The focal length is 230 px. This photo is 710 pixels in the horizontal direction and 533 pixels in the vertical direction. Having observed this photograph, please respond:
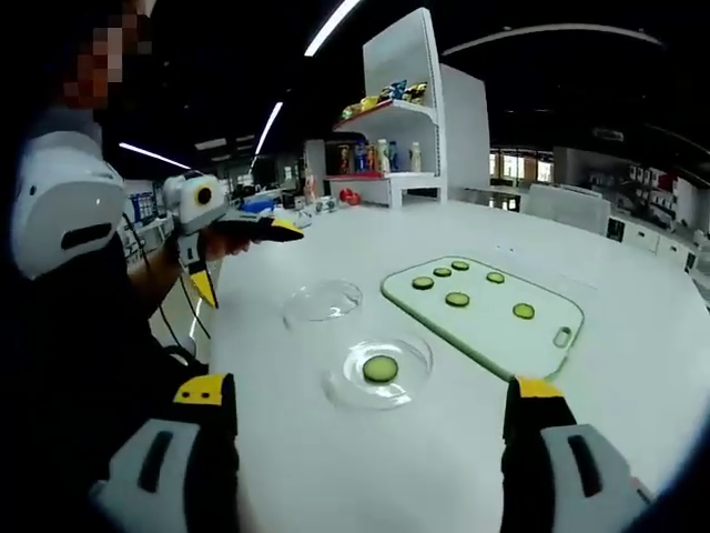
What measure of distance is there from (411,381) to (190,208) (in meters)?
0.32

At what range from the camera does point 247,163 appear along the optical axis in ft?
19.22

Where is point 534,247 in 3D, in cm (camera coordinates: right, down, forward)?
(43.7, -5.4, 50.2)

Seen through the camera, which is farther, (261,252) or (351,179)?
(351,179)

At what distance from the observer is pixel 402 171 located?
1374 millimetres

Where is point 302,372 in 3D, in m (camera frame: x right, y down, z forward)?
(-0.067, 0.106, 0.213)

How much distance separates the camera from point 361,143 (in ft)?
4.04

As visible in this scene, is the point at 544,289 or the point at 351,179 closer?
the point at 544,289

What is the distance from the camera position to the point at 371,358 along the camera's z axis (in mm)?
223

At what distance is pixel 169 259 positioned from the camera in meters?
0.27

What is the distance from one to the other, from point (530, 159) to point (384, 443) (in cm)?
671.3

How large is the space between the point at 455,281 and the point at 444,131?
116.8 centimetres

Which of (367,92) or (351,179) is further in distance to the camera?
(367,92)

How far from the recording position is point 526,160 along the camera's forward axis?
15.109ft

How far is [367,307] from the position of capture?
321 mm

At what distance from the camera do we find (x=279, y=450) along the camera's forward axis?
130 millimetres

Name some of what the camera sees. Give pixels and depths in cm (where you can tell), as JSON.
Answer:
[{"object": "pale green cutting board", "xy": [488, 328], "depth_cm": 24.3}, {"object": "clear petri dish", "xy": [379, 372]}]

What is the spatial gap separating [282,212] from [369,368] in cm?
126.7
